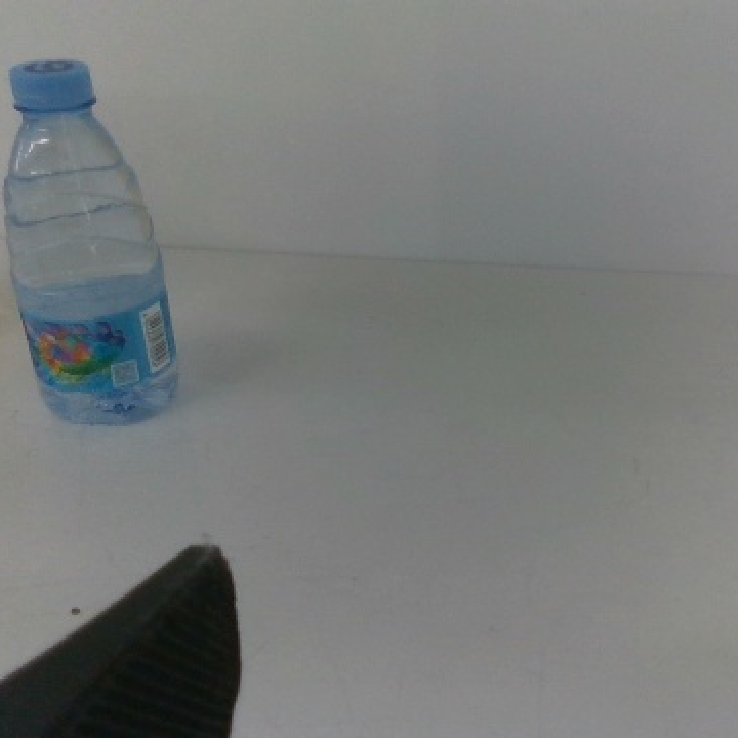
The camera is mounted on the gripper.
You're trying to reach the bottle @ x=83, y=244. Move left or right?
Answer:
Left
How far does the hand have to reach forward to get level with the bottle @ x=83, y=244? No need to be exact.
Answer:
12 inches
